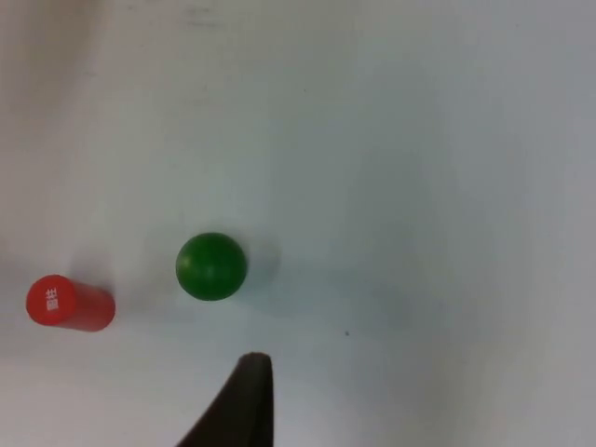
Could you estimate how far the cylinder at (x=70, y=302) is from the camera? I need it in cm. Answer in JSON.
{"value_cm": 31.9}
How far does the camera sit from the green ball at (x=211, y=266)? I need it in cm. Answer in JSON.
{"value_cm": 34.2}
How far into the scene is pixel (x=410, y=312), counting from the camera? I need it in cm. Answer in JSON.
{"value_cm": 36.5}
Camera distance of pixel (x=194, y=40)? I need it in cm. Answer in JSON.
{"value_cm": 42.4}
